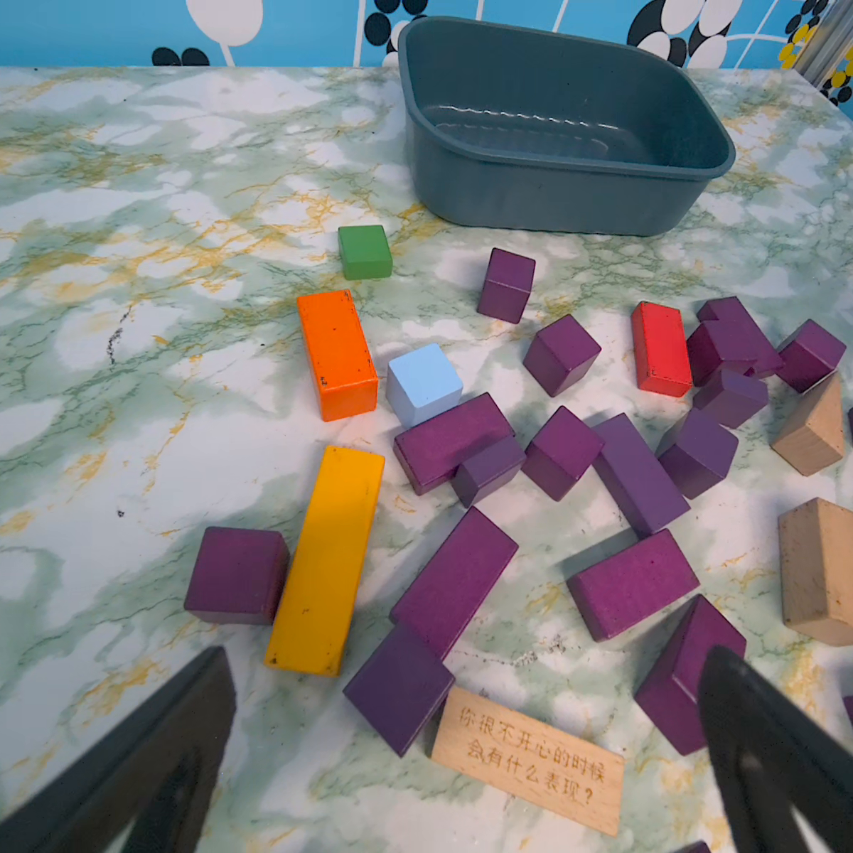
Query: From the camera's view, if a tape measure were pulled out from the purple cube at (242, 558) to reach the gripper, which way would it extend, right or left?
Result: right
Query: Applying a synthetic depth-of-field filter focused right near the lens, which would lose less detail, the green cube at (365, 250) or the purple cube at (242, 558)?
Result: the purple cube
